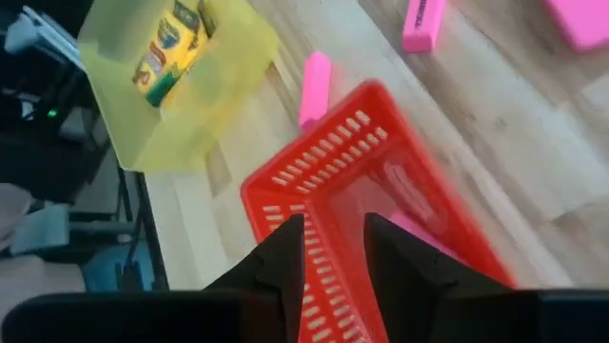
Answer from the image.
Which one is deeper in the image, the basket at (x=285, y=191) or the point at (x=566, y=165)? The basket at (x=285, y=191)
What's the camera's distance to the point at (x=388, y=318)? 0.083 metres
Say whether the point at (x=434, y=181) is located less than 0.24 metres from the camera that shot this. Yes
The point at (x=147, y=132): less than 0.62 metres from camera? Yes
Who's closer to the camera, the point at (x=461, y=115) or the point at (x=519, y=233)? The point at (x=519, y=233)
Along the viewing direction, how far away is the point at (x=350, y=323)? 0.200 metres
